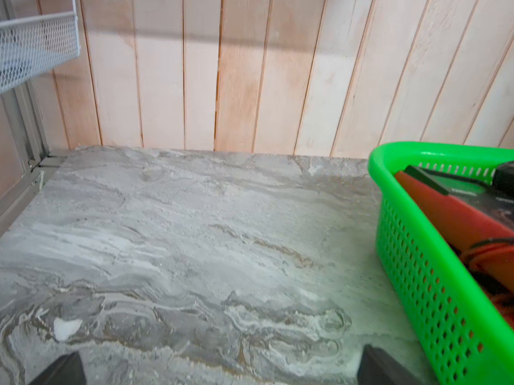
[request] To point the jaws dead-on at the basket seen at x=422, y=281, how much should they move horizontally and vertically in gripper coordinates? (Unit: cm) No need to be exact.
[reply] You'd move 14 centimeters right and 6 centimeters down.
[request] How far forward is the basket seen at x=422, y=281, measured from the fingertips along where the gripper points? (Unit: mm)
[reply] Approximately 99 millimeters.
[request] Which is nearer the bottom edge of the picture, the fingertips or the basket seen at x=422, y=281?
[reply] The fingertips are nearer the bottom of the picture than the basket seen at x=422, y=281.
